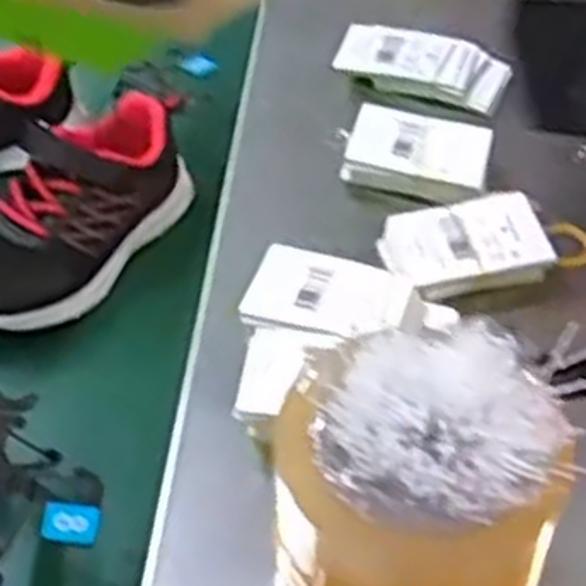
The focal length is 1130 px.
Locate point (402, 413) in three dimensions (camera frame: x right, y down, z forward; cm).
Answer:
(3.8, 4.1, 38.7)

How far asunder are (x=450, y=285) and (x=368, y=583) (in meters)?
0.227

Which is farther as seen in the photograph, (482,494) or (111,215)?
(111,215)

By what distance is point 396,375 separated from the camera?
397 millimetres

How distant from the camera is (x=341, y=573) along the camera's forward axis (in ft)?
1.305

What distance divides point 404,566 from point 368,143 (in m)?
0.323

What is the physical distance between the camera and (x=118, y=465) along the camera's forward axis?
551mm

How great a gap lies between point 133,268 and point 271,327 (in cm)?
13.6

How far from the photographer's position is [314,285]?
579 millimetres

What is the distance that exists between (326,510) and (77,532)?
14.9 centimetres

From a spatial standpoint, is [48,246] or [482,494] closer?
[482,494]

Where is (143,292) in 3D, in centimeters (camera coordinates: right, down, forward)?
(-8.7, -0.1, 65.7)

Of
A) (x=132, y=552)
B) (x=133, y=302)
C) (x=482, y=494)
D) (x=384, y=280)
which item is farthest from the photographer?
(x=133, y=302)

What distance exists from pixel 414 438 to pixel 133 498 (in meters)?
0.205

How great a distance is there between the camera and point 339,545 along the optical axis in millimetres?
391

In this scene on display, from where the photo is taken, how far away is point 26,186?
0.622 meters

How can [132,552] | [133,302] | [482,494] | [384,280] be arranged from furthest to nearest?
1. [133,302]
2. [384,280]
3. [132,552]
4. [482,494]

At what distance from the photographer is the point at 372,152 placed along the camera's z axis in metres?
0.660

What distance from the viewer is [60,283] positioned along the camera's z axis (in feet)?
2.005

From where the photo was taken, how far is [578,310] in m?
0.601

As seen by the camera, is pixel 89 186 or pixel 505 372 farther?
pixel 89 186

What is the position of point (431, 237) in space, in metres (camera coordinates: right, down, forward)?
(0.074, -0.030, 0.605)

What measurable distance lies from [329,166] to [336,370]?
30.1 centimetres
